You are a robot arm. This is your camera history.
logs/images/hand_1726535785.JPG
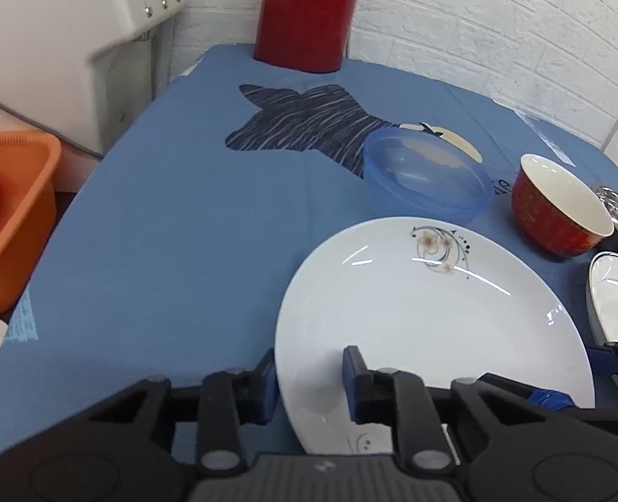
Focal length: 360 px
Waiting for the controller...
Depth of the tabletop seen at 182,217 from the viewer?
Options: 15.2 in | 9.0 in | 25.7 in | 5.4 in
9.0 in
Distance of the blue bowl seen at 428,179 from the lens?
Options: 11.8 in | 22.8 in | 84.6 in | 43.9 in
11.8 in
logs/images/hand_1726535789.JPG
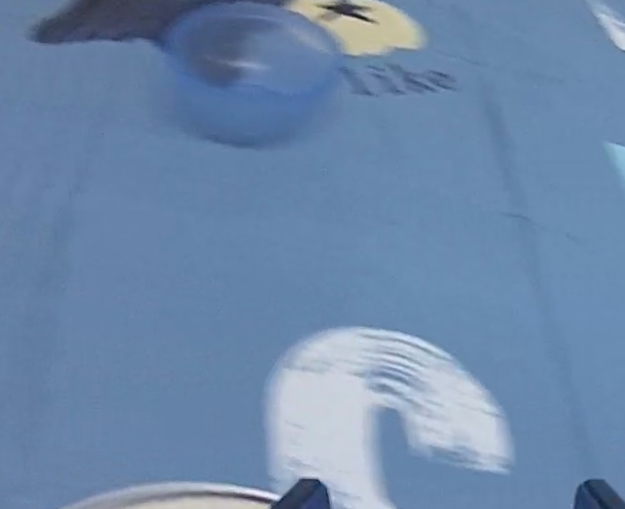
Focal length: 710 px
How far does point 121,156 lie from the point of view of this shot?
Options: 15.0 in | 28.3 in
15.0 in
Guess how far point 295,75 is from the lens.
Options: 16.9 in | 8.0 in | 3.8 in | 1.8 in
16.9 in
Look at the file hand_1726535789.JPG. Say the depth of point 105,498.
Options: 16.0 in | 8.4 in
8.4 in
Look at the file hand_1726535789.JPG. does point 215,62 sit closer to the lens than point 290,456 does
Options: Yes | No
No
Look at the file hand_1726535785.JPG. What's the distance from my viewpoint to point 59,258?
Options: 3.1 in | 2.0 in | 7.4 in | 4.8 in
7.4 in
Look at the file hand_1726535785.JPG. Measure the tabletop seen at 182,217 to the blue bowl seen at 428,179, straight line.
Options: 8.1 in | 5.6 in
8.1 in
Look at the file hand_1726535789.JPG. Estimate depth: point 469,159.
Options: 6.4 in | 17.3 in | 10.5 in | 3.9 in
17.3 in
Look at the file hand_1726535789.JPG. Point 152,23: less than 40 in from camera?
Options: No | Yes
Yes
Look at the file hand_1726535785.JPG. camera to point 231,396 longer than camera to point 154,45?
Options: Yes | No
No
